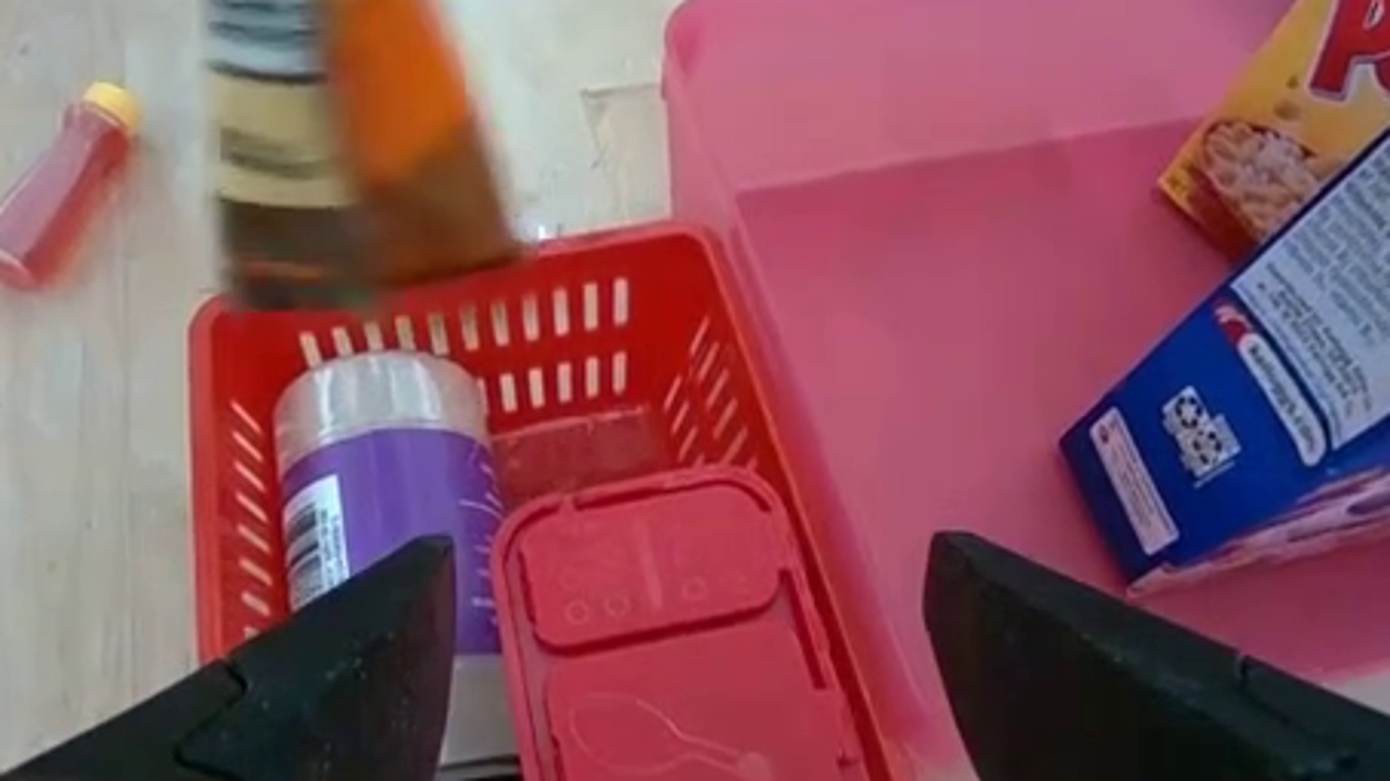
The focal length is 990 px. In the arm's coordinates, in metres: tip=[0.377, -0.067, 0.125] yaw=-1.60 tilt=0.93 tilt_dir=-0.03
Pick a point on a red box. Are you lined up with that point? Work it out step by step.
Red box: pixel (662, 675)
Where the gripper would land if it went straight down: (660, 681)
Offset right in the picture ≈ 0.001 m
Offset up in the picture ≈ 0.001 m
Picture right, in the arm's axes = (cos(yaw), sin(yaw)) = (cos(-1.60), sin(-1.60)) = (-0.029, -1.000)
Picture up, in the arm's axes = (-sin(yaw), cos(yaw)) = (1.000, -0.029)
Move = offset right × picture right + offset up × picture up = 0.001 × (-0.029, -1.000) + 0.001 × (1.000, -0.029) = (0.001, -0.001) m
New position = tip + move = (0.377, -0.067) + (0.001, -0.001) = (0.378, -0.068) m
Distance to move = √(0.001² + (-0.001)²) = 0.001 m
Lined up (within 0.02 m)? 0.001 < 0.02, so yes
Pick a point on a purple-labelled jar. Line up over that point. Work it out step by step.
Purple-labelled jar: pixel (375, 488)
Where the gripper would land if it went straight down: (660, 681)
Offset right in the picture ≈ -0.052 m
Offset up in the picture ≈ 0.047 m
Picture right, in the arm's axes = (cos(yaw), sin(yaw)) = (cos(-1.60), sin(-1.60)) = (-0.029, -1.000)
Picture up, in the arm's axes = (-sin(yaw), cos(yaw)) = (1.000, -0.029)
Move = offset right × picture right + offset up × picture up = -0.052 × (-0.029, -1.000) + 0.047 × (1.000, -0.029) = (0.049, 0.051) m
New position = tip + move = (0.377, -0.067) + (0.049, 0.051) = (0.426, -0.016) m
Distance to move = √(0.049² + 0.051²) = 0.071 m
Lined up before moving (within 0.02 m)? 0.071 ≥ 0.02, so no
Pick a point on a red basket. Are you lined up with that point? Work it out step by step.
Red basket: pixel (270, 399)
Where the gripper would land if it went straight down: (660, 681)
Offset right in the picture ≈ -0.079 m
Offset up in the picture ≈ 0.073 m
Picture right, in the arm's axes = (cos(yaw), sin(yaw)) = (cos(-1.60), sin(-1.60)) = (-0.029, -1.000)
Picture up, in the arm's axes = (-sin(yaw), cos(yaw)) = (1.000, -0.029)
Move = offset right × picture right + offset up × picture up = -0.079 × (-0.029, -1.000) + 0.073 × (1.000, -0.029) = (0.075, 0.077) m
New position = tip + move = (0.377, -0.067) + (0.075, 0.077) = (0.452, 0.010) m
Distance to move = √(0.075² + 0.077²) = 0.107 m
Lined up (within 0.02 m)? 0.107 ≥ 0.02, so no
